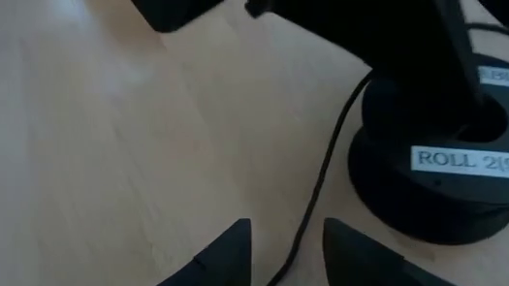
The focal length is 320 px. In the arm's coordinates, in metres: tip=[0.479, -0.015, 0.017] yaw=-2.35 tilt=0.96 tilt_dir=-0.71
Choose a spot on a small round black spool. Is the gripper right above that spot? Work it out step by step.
Small round black spool: pixel (450, 208)
Spot straight below the gripper: (289, 244)
Gap right in the image ≈ 0.053 m
Gap up in the image ≈ 0.002 m
Image right, in the arm's axes = (cos(yaw), sin(yaw)) = (cos(-2.35), sin(-2.35)) = (-0.703, -0.711)
Image up, in the arm's axes = (-sin(yaw), cos(yaw)) = (0.711, -0.703)
Move = gap right × image right + gap up × image up = 0.053 × (-0.703, -0.711) + 0.002 × (0.711, -0.703) = (-0.036, -0.039) m
Goal = tip + move = (0.479, -0.015) + (-0.036, -0.039) = (0.443, -0.054) m
Length of the move = √((-0.036)² + (-0.039)²) = 0.053 m
Lined up (within 0.02 m)? 0.053 ≥ 0.02, so no
